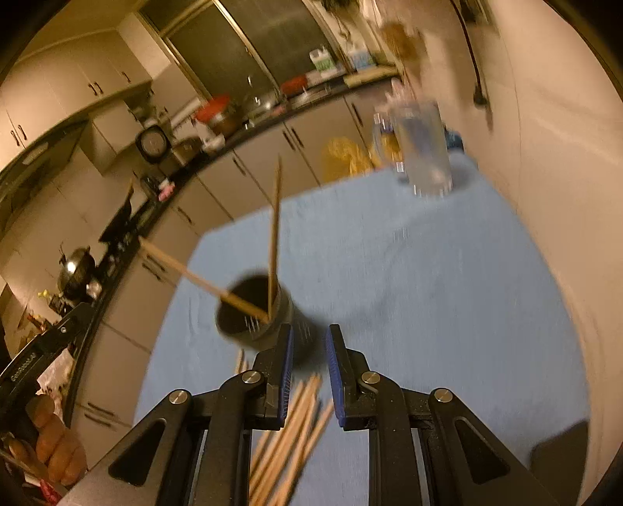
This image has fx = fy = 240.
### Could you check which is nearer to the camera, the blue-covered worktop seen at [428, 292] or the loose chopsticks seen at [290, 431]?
loose chopsticks

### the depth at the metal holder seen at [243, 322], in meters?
0.263

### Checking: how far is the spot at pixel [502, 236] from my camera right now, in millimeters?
242

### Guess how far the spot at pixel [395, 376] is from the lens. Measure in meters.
0.217

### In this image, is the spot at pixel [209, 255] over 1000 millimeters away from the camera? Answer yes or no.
no

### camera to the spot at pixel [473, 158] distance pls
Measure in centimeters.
55.4

